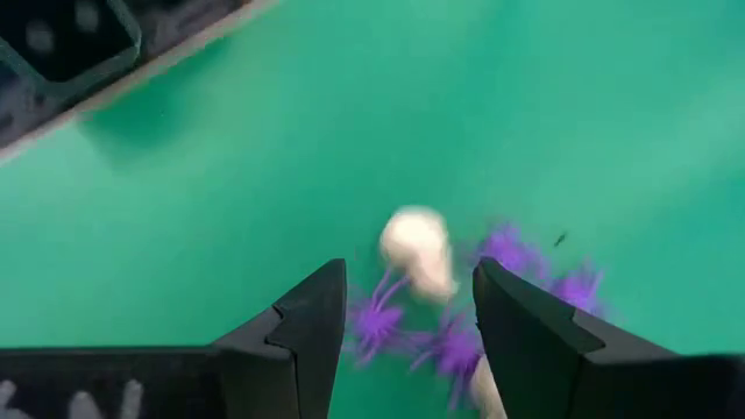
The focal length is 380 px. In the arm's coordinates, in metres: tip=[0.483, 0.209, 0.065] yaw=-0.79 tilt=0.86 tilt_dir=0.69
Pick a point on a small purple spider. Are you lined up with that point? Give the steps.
Small purple spider: pixel (454, 349)
Going straight down, the gripper lands at: (391, 305)
Error right in the picture ≈ 0.022 m
Error up in the picture ≈ -0.015 m
Picture right, in the arm's axes = (cos(yaw), sin(yaw)) = (cos(-0.79), sin(-0.79)) = (0.704, -0.710)
Picture up, in the arm's axes = (-sin(yaw), cos(yaw)) = (0.710, 0.704)
Move = error right × picture right + error up × picture up = 0.022 × (0.704, -0.710) + (-0.015) × (0.710, 0.704) = (0.005, -0.026) m
Target = tip + move = (0.483, 0.209) + (0.005, -0.026) = (0.488, 0.183) m
Distance to move = √(0.005² + (-0.026)²) = 0.026 m
Lined up (within 0.02 m)? 0.026 ≥ 0.02, so no
